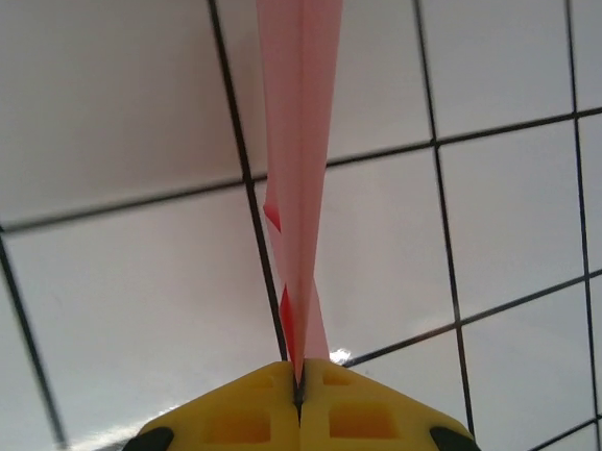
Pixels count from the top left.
The distance between the lens and the surface at 268,258 is 188 mm.
The distance between the lens and the surface at 116,99 is 161 mm.
The distance between the lens and the surface at 14,273 is 153 mm.
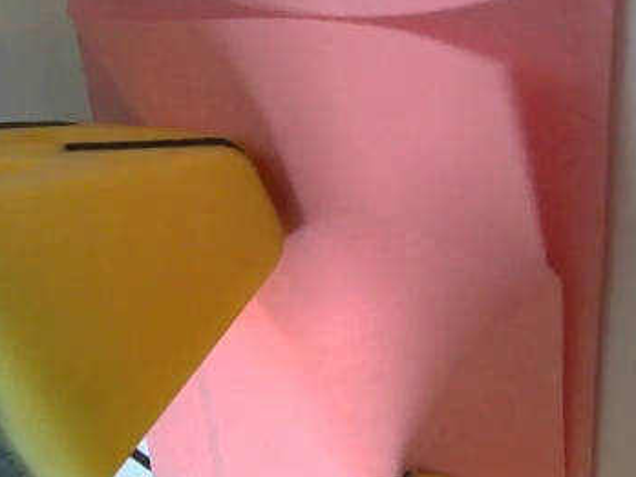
The distance between the lens and the surface at 388,52 is 74 mm.
The distance between the lens and the surface at 443,229 is 76 mm.
The distance between the lens and the surface at 488,318 is 75 mm.
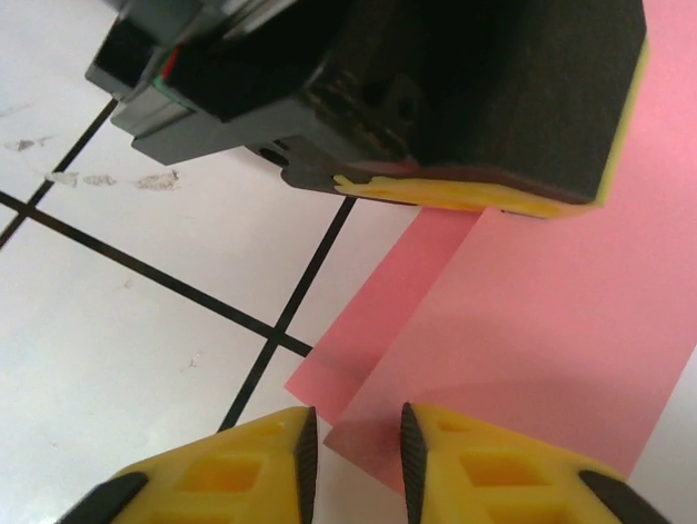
The distance between the lens and the surface at 186,284 is 145 mm.
The distance between the lens and the surface at 120,237 is 150 mm.
The distance between the lens and the surface at 73,241 is 150 mm.
